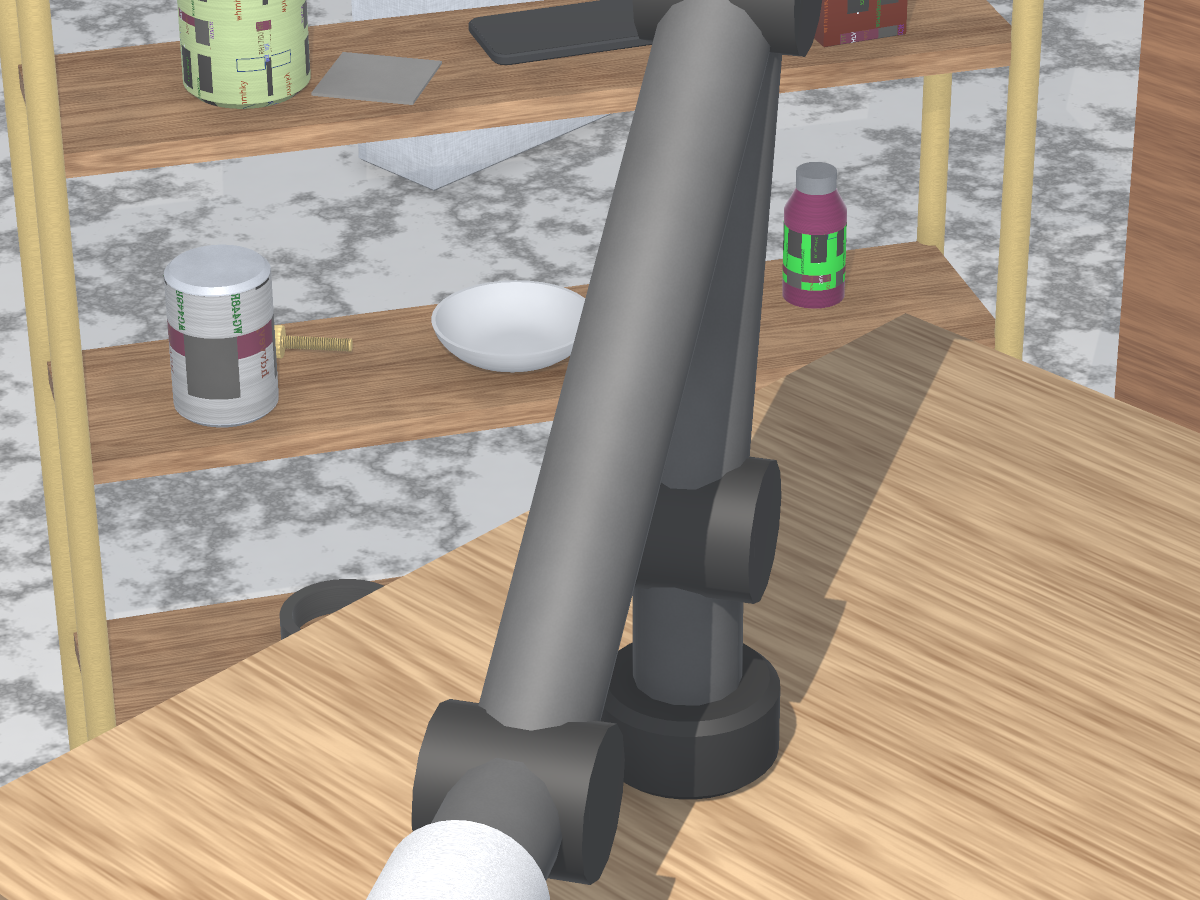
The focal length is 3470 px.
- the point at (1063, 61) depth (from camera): 4.19 metres
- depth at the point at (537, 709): 1.13 metres
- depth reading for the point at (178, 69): 2.39 metres
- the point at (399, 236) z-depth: 3.79 metres
